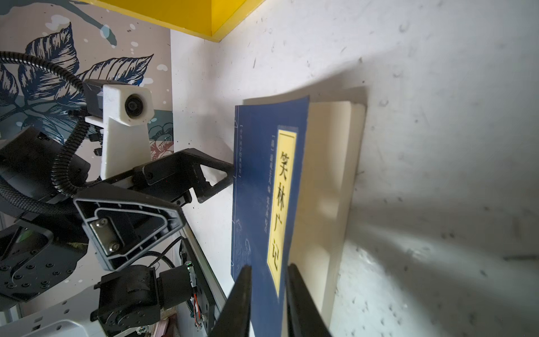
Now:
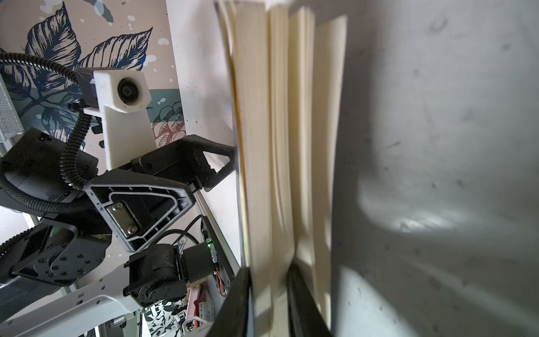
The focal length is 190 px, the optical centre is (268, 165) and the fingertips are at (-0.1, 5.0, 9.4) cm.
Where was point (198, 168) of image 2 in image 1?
[195, 180]
